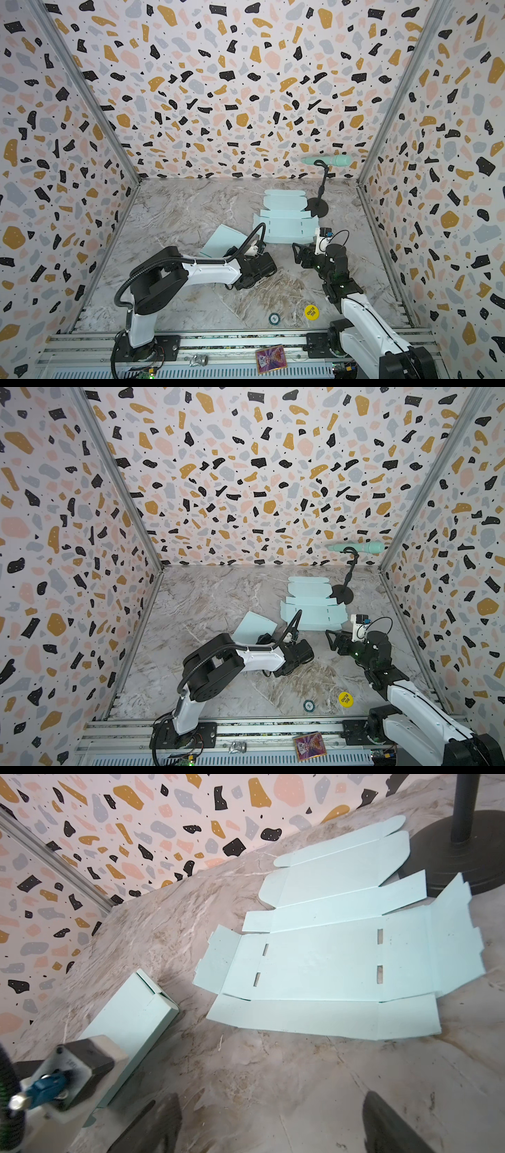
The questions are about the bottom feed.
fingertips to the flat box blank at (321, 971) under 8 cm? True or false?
False.
